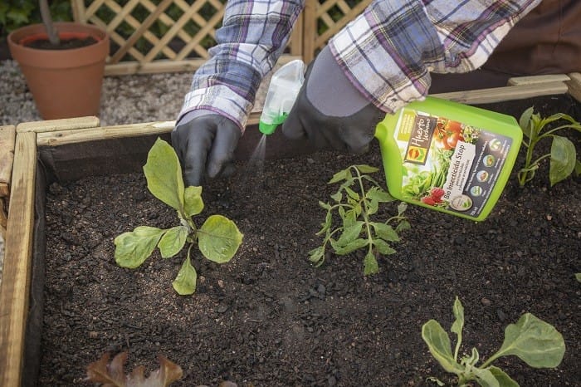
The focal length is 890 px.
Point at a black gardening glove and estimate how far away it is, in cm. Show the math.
Pixel: (332, 110)
Edges: (306, 71), (361, 152)
Size in the image = √((361 − 306)² + (152 − 71)²) = 98 px
Actual size ≈ 10.1 cm
Depth = focal length × actual size ÷ size in the image = 890 × 10.1 ÷ 98 = 91.7 cm
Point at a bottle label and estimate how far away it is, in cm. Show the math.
Pixel: (449, 162)
Edges: (394, 133), (494, 185)
Size in the image = √((494 − 394)² + (185 − 133)²) = 113 px
Actual size ≈ 11.9 cm
Depth = focal length × actual size ÷ size in the image = 890 × 11.9 ÷ 113 = 93.7 cm
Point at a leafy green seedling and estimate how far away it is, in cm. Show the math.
Pixel: (187, 232)
Edges: (154, 144), (194, 290)
Size in the image = √((194 − 154)² + (290 − 144)²) = 151 px
Actual size ≈ 14.7 cm
Depth = focal length × actual size ÷ size in the image = 890 × 14.7 ÷ 151 = 86.6 cm
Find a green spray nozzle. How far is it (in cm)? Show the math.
Pixel: (281, 95)
Edges: (263, 134), (298, 59)
Size in the image = √((298 − 263)² + (134 − 59)²) = 83 px
Actual size ≈ 8.9 cm
Depth = focal length × actual size ÷ size in the image = 890 × 8.9 ÷ 83 = 95.4 cm
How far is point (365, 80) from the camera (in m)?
0.896
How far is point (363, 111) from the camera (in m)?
0.915
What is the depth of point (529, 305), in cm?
89.2
